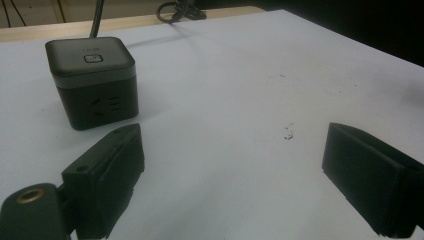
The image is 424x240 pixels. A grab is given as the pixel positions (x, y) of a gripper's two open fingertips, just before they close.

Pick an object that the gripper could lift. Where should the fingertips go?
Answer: [[43, 91], [142, 75]]

